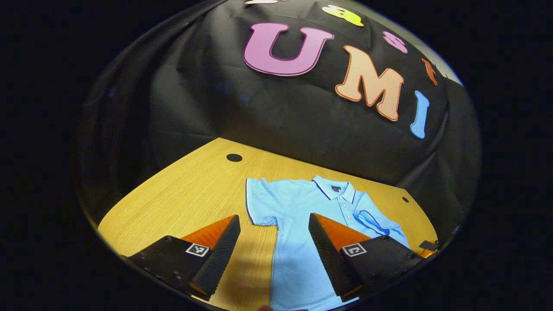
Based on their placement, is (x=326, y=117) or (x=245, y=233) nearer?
(x=245, y=233)

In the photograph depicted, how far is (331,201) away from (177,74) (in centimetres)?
79.1

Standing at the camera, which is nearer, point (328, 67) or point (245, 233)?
point (245, 233)

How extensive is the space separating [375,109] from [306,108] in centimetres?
28.7

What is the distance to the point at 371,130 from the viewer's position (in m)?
0.453

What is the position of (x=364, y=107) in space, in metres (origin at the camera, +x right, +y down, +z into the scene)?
(0.339, -0.220, 0.415)

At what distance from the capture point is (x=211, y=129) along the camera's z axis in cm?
52.7

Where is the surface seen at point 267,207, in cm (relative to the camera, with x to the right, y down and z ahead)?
(-1.8, 11.9, 27.5)

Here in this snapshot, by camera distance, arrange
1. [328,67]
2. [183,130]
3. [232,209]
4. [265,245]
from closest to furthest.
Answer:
[265,245] → [232,209] → [328,67] → [183,130]

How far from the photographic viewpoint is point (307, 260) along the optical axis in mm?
167

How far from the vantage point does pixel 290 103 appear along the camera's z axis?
0.455 metres

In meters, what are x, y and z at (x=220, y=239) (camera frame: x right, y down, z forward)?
(-0.044, 0.072, 0.085)

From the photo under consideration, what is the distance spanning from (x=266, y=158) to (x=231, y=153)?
136mm

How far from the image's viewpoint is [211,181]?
0.314 metres

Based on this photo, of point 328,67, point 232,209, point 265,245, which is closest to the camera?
point 265,245

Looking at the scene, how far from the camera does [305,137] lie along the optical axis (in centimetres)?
51.2

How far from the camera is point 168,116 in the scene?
0.457 m

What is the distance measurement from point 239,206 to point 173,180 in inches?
7.19

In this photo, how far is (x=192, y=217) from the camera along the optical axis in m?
0.201

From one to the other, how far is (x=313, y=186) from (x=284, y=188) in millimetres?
100

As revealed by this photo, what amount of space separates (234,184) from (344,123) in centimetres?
44.8

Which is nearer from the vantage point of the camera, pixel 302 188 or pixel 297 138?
pixel 302 188

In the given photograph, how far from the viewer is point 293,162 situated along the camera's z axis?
1.801 feet
